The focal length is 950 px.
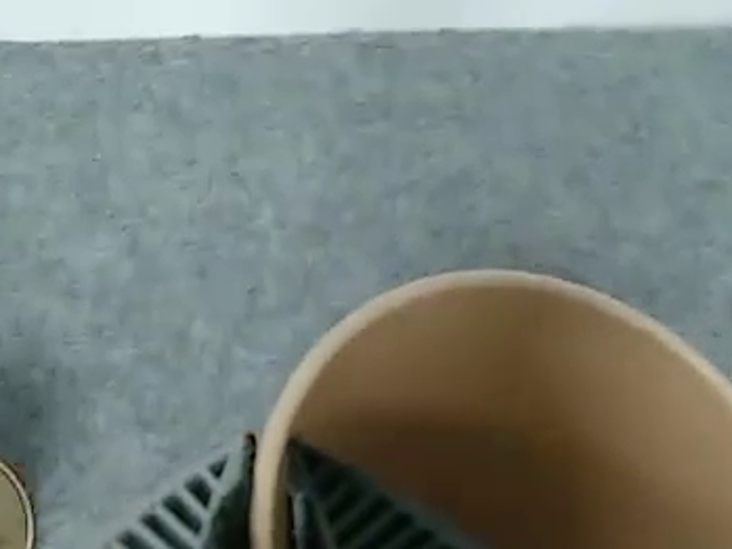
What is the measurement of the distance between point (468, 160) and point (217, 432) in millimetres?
158

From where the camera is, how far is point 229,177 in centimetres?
39.5

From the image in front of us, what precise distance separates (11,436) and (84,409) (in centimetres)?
2.7

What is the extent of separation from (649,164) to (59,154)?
0.251 m

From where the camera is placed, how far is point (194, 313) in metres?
0.371

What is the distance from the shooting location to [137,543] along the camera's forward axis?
4.12 inches

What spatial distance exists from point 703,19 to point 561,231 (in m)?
0.142

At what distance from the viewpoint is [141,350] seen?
1.189 ft

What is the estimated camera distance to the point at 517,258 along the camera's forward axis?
0.395 metres

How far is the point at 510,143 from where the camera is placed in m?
0.418

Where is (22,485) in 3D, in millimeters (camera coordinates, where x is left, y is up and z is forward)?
(121, -74, 334)

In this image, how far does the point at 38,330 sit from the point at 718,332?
27.0 cm

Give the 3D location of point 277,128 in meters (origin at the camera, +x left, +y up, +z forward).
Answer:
(0.038, 0.062, 0.406)

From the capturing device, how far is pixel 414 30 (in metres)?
0.438

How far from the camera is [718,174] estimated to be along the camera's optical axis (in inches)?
16.72

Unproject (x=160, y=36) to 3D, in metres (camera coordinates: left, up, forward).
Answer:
(0.094, 0.109, 0.438)

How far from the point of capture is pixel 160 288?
1.223 feet

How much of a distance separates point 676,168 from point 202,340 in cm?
21.9
